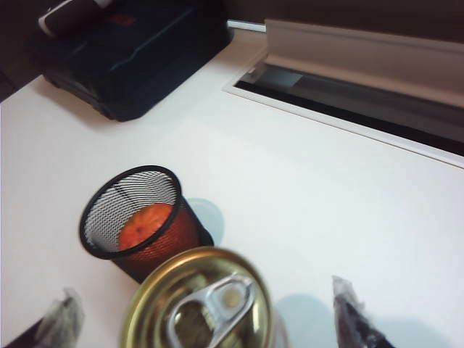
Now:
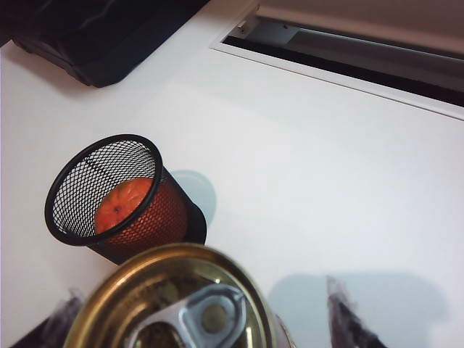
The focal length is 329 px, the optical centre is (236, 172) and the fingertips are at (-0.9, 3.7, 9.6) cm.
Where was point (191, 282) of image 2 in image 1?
[216, 274]
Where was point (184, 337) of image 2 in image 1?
[211, 310]
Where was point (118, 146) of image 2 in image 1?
[143, 175]
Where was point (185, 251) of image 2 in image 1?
[212, 253]
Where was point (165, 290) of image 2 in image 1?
[197, 279]
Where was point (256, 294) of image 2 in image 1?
[262, 282]
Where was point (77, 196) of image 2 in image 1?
[105, 217]
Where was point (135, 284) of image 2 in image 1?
[176, 272]
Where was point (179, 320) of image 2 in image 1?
[207, 298]
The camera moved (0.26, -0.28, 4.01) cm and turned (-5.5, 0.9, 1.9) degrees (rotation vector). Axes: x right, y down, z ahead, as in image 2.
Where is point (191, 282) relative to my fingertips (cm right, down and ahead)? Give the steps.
In image 1: (216, 274)
Lens distortion: small
Without the rotation = (216, 274) rotated by (5.5, -0.9, -1.9) degrees = (214, 241)
Parallax in y = 241 − 282 = -41 px
Pixels from centre = 241 − 172 = 69 px
Depth = (focal length × move down − pixels from centre × move ahead) / parallax = (329 × (-0.28) − 69 × 4.01) / (-41) = (-92.12 − 276.69) / (-41) = -368.81 / (-41) = 9.0 cm
Right of the camera = (x − centre x) × depth / focal length = (191 − 236) × 9.0 / 329 = -1.2 cm
Down from the camera = (y − centre y) × depth / focal length = (282 − 172) × 9.0 / 329 = 3.0 cm
From the fingertips = (right, down, depth) − fingertips = (-1.2, 3.0, 9.0) − (-0.9, 3.7, 9.6) = (-0.3, -0.7, -0.6) cm
Between the fingers? yes
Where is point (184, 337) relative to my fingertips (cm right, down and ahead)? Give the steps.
In image 1: (211, 310)
Lens distortion: small
Without the rotation = (211, 310) rotated by (5.5, -0.9, -1.9) degrees = (211, 275)
Parallax in y = 275 − 337 = -62 px
Pixels from centre = 275 − 172 = 103 px
Depth = (focal length × move down − pixels from centre × move ahead) / parallax = (329 × (-0.28) − 103 × 4.01) / (-62) = (-92.12 − 413.03) / (-62) = -505.15 / (-62) = 8.1 cm
Right of the camera = (x − centre x) × depth / focal length = (184 − 236) × 8.1 / 329 = -1.3 cm
Down from the camera = (y − centre y) × depth / focal length = (337 − 172) × 8.1 / 329 = 4.1 cm
From the fingertips = (right, down, depth) − fingertips = (-1.3, 4.1, 8.1) − (-0.9, 3.7, 9.6) = (-0.4, 0.4, -1.5) cm
Between the fingers? yes
